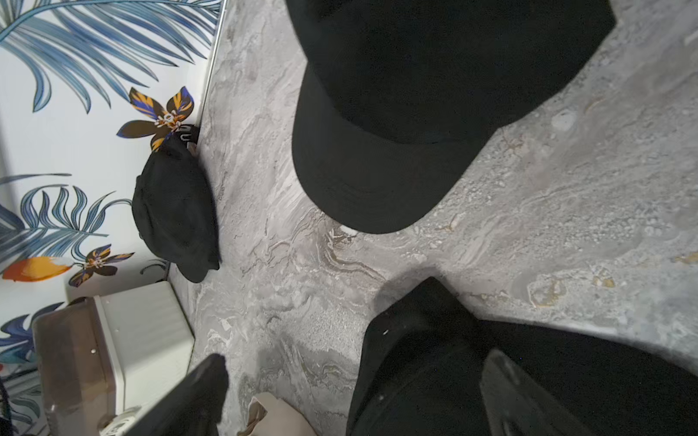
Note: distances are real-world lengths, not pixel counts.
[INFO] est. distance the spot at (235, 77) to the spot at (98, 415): 617 mm
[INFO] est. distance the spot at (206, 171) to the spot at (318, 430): 386 mm
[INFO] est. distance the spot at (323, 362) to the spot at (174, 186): 316 mm
